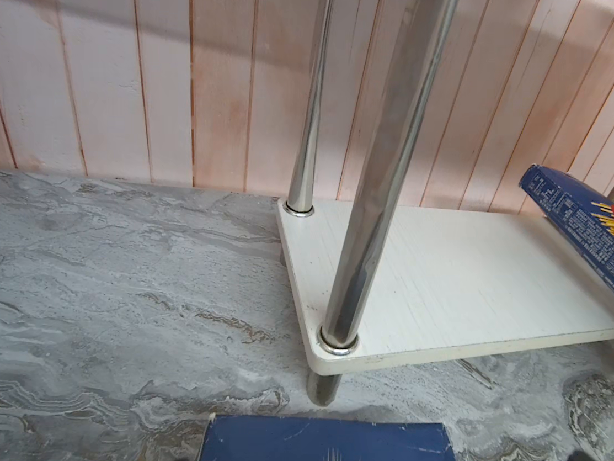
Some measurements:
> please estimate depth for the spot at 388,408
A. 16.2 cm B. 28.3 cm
B. 28.3 cm
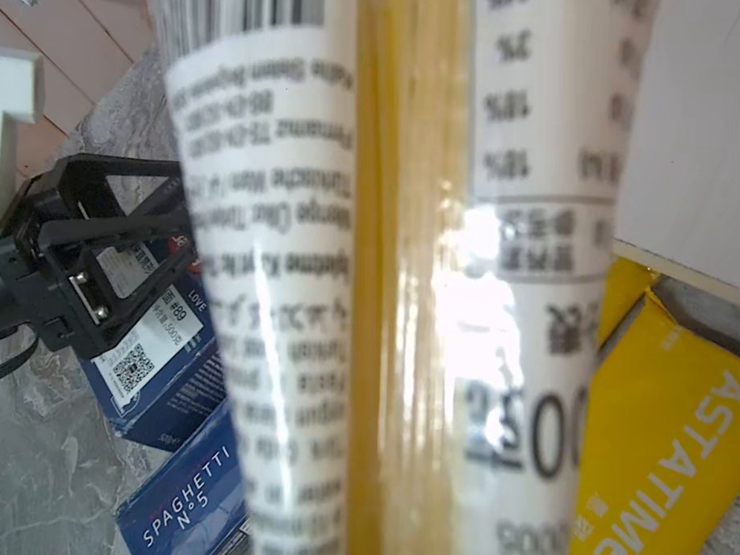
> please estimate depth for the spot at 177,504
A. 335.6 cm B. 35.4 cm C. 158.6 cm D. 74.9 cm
B. 35.4 cm
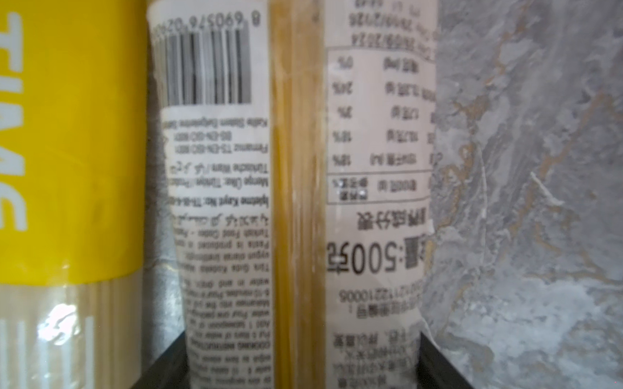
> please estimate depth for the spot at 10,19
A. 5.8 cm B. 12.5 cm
A. 5.8 cm
